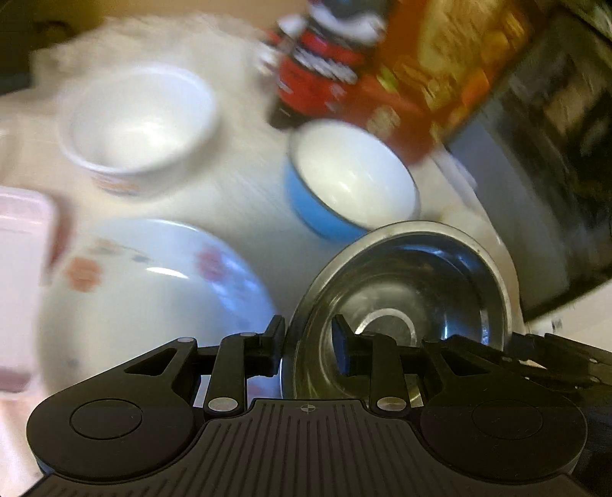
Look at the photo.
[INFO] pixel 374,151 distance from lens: 31.6 centimeters.
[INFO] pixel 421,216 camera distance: 40.7 centimeters.
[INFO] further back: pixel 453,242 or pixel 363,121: Pixel 363,121.
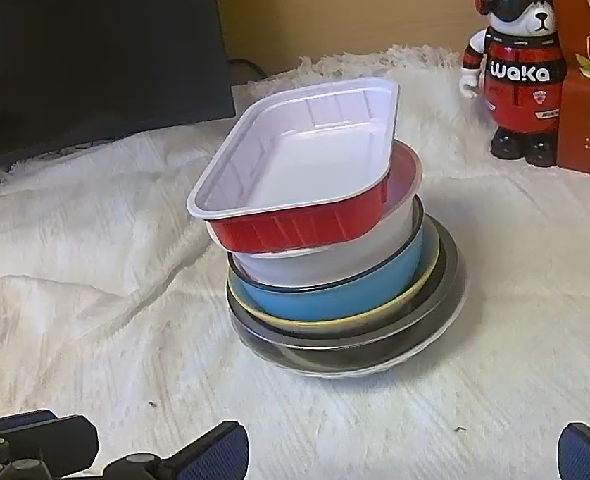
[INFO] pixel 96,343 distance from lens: 47.1 centimeters.
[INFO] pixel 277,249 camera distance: 31.0 centimeters.
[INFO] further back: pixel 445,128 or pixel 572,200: Pixel 445,128.
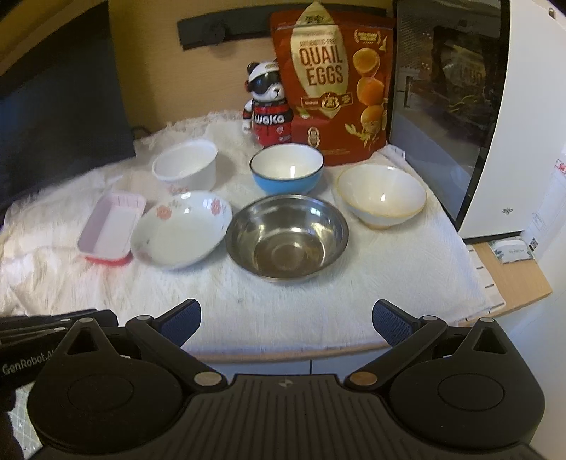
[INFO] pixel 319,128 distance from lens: 52.9 centimeters.
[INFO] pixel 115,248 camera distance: 44.2 centimeters.
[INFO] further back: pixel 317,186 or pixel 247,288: Pixel 317,186.
